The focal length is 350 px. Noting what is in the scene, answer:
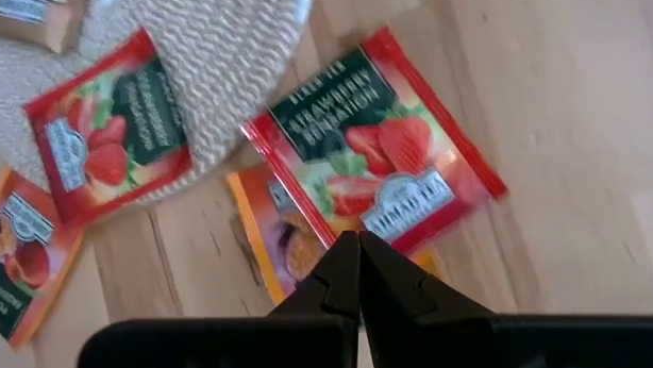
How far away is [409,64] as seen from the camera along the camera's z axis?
0.126 m

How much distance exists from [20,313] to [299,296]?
0.624 ft

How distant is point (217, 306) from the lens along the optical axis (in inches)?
5.83

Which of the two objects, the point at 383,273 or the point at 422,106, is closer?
the point at 383,273

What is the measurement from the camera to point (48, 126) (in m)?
0.163

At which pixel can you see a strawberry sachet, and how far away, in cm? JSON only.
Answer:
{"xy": [377, 152], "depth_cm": 12.6}

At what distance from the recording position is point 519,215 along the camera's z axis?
120mm

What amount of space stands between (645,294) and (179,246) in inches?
6.91

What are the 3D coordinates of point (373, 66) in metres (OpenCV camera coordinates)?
(0.018, -0.044, 0.128)

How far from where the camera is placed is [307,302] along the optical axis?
62 mm

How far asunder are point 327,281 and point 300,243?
2.58 inches

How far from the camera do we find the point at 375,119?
12.7cm

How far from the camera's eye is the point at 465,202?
0.120 meters

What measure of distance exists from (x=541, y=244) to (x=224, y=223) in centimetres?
12.3

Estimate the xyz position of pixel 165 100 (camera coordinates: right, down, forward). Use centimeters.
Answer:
(-6.9, -3.6, 14.8)

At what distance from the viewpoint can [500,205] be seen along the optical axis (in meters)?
0.122

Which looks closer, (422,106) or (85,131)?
(422,106)

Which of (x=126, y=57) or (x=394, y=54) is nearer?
(x=394, y=54)
